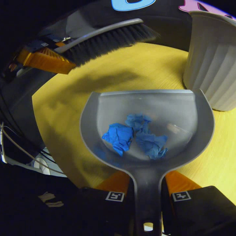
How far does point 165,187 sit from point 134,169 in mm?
45

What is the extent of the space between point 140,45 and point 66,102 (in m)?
0.45

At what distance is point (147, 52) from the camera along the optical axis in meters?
0.33

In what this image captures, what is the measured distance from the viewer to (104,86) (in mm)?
261

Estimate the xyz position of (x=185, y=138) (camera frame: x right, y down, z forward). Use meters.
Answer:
(0.098, 0.036, 0.130)

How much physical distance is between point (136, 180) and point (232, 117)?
0.24m

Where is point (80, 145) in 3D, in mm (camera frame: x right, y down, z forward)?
(-76, 59, 191)

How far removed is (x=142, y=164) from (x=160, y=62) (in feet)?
1.05

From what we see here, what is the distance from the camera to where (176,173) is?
0.09 meters

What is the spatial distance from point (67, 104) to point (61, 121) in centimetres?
5.4

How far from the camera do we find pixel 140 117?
0.541 ft

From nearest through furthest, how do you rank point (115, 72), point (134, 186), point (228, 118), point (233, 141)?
point (134, 186)
point (233, 141)
point (228, 118)
point (115, 72)

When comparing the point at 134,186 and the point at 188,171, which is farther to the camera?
the point at 188,171

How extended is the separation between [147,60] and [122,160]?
0.33 m

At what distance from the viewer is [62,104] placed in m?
0.28

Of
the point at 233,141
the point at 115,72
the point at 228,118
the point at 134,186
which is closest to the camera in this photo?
the point at 134,186

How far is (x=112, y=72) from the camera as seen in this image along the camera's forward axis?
0.945 feet

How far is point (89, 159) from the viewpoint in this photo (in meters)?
0.17

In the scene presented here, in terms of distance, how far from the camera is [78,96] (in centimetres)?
27.1

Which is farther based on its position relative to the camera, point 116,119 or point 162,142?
point 116,119

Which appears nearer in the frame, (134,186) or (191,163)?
(134,186)

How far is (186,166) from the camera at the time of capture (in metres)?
0.12

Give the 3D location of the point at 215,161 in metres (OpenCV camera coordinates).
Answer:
(0.159, 0.086, 0.105)
